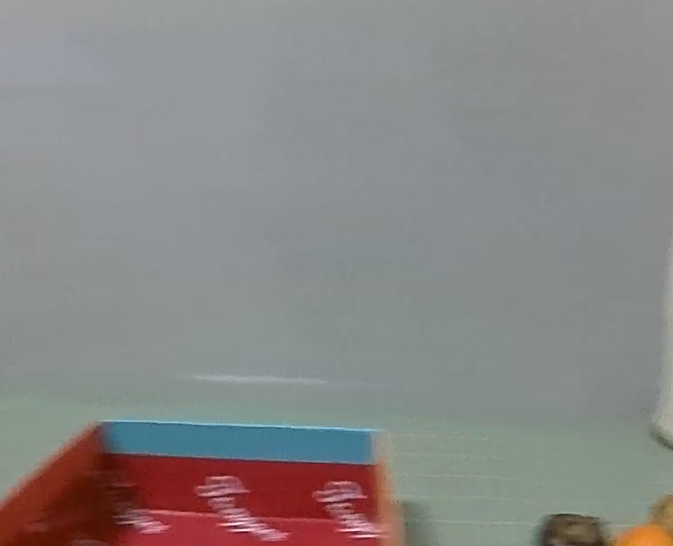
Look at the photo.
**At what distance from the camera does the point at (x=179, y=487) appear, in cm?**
35.2

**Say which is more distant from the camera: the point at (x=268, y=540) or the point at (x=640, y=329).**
point at (x=640, y=329)

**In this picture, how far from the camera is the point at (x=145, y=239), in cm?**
61.5

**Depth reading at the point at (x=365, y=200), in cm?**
58.4

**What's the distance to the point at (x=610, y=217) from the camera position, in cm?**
55.3

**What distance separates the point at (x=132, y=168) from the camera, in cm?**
61.2

